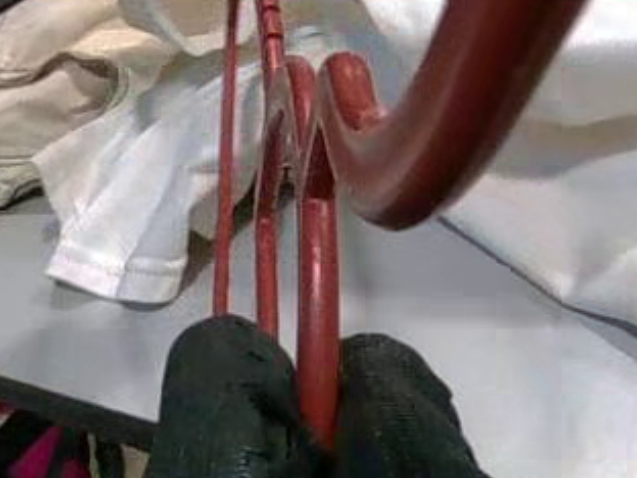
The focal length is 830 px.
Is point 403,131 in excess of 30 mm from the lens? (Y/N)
Y
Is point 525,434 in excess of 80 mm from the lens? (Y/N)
Y
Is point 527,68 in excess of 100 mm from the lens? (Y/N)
N
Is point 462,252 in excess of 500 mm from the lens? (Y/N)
N
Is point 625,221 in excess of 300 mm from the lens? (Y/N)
N
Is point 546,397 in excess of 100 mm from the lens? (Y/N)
Y
